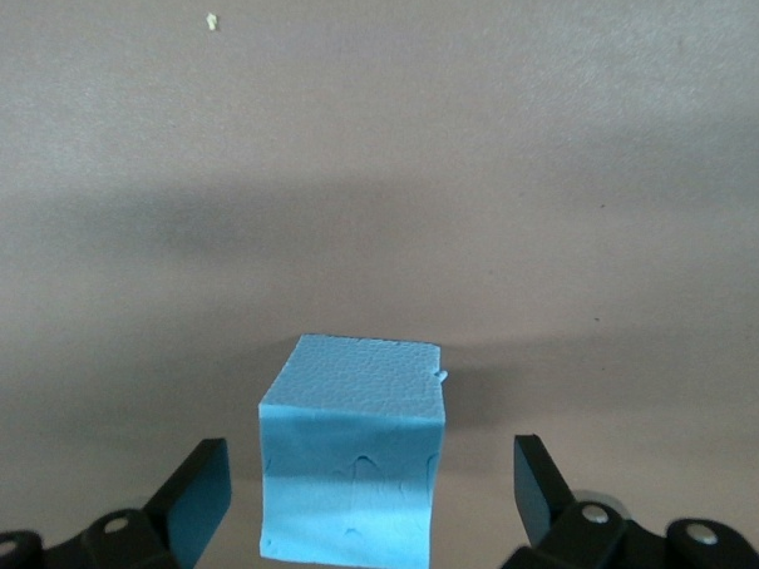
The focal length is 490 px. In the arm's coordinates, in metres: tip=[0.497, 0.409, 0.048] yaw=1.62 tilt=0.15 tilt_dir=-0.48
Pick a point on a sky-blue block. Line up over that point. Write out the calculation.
Sky-blue block: pixel (353, 417)
Spot straight below the gripper: (372, 446)
Error right in the image ≈ -0.003 m
Error up in the image ≈ 0.020 m
Image right, in the arm's axes = (cos(yaw), sin(yaw)) = (cos(1.62), sin(1.62)) = (-0.049, 0.999)
Image up, in the arm's axes = (-sin(yaw), cos(yaw)) = (-0.999, -0.049)
Move = error right · image right + error up · image up = -0.003 · (-0.049, 0.999) + 0.020 · (-0.999, -0.049) = (-0.020, -0.004) m
New position = tip + move = (0.497, 0.409) + (-0.020, -0.004) = (0.477, 0.405) m
Distance to move = √((-0.020)² + (-0.004)²) = 0.02040 m
Already lined up (within 0.02 m)? 0.02040 ≥ 0.02, so no
